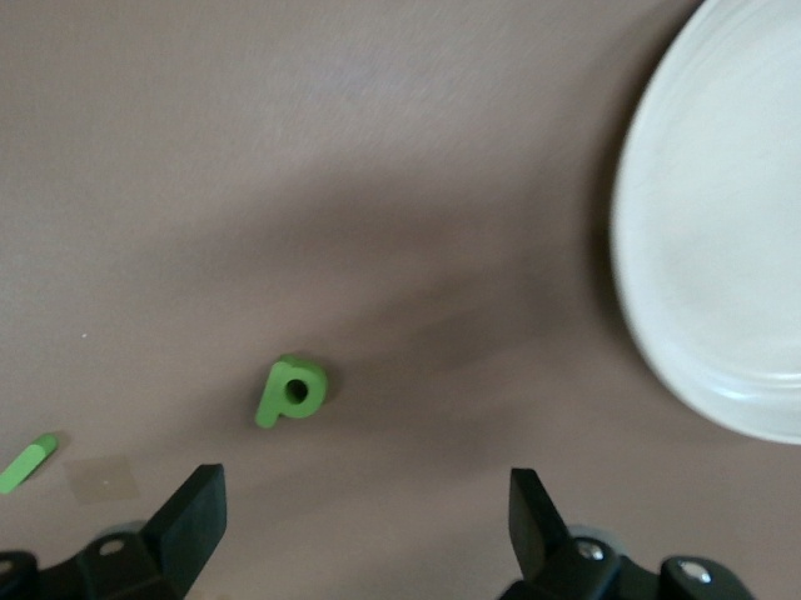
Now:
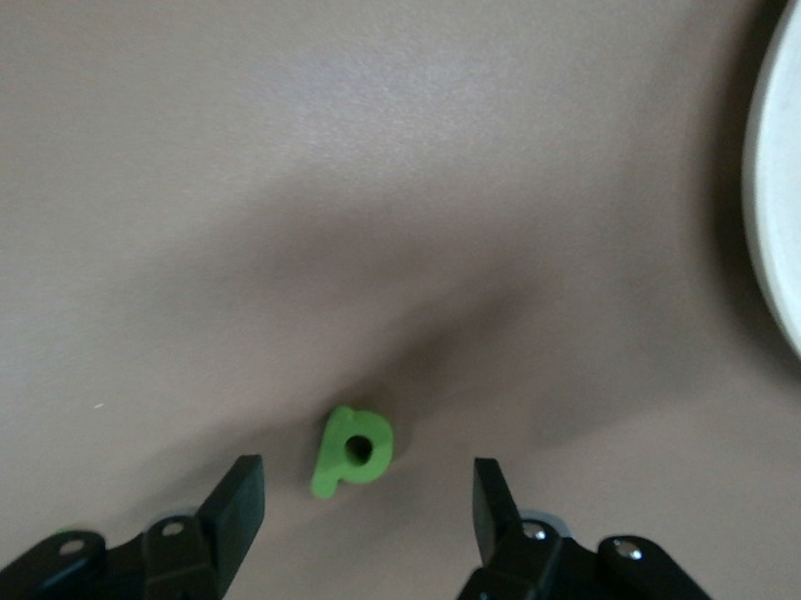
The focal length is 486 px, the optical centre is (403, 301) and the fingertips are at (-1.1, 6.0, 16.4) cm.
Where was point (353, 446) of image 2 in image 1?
[292, 387]
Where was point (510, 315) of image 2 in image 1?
[433, 296]
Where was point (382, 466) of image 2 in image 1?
[315, 406]
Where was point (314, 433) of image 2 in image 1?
[262, 372]
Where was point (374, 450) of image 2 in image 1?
[309, 392]
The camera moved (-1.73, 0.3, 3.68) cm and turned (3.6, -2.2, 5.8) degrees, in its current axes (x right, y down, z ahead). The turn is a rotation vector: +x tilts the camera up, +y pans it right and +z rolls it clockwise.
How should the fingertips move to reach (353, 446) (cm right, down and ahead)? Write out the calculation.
Match in image 1: (292, 387)
Lens distortion: small
With the camera's turn undone = (292, 387) rotated by (-3.6, 2.2, -5.8) degrees = (321, 428)
Shift in x = 321 - 353 = -32 px
Pixels from centre = 321 - 403 = -82 px
Depth = (focal length × move right - pixels from centre × move ahead) / shift = (486 × (-1.73) - (-82) × 3.68) / (-32) = (-840.78 - (-301.76)) / (-32) = -539.02 / (-32) = 16.8 cm
Right of the camera = (x - centre x) × depth / focal length = (353 - 403) × 16.8 / 486 = -1.7 cm
Down from the camera = (y - centre y) × depth / focal length = (446 - 301) × 16.8 / 486 = 5.0 cm
Offset = (right, down, depth) - fingertips = (-1.7, 5.0, 16.8) - (-1.1, 6.0, 16.4) = (-0.6, -1.0, 0.4) cm
If I closed now, would that point be between the fingertips? maybe
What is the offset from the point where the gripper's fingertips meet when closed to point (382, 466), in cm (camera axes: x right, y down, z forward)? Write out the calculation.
Match in image 1: (315, 406)
Lens distortion: small
With the camera's turn undone = (315, 406) rotated by (-3.6, 2.2, -5.8) degrees = (346, 445)
Shift in x = 346 - 382 = -36 px
Pixels from centre = 346 - 403 = -57 px
Depth = (focal length × move right - pixels from centre × move ahead) / shift = (486 × (-1.73) - (-57) × 3.68) / (-36) = (-840.78 - (-209.76)) / (-36) = -631.02 / (-36) = 17.5 cm
Right of the camera = (x - centre x) × depth / focal length = (382 - 403) × 17.5 / 486 = -0.8 cm
Down from the camera = (y - centre y) × depth / focal length = (466 - 301) × 17.5 / 486 = 5.9 cm
Offset = (right, down, depth) - fingertips = (-0.8, 5.9, 17.5) - (-1.1, 6.0, 16.4) = (0.3, -0.1, 1.1) cm
If I closed now, would that point be between the fingertips? maybe
